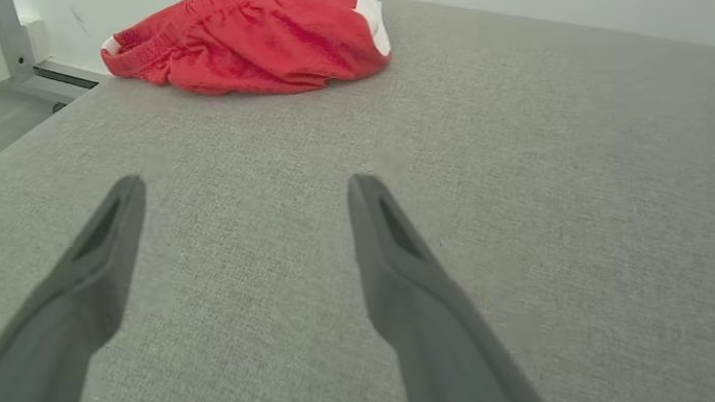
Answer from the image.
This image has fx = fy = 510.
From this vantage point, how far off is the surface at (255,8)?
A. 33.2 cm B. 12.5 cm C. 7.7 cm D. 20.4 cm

A

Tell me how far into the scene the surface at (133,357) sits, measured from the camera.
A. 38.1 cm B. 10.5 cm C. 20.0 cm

C

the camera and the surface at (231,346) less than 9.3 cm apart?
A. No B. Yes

A

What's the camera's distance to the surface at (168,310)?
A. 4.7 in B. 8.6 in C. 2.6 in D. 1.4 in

B

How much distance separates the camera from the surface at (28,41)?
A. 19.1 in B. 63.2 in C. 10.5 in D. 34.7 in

D

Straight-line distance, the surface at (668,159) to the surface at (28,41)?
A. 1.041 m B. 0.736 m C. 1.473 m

A

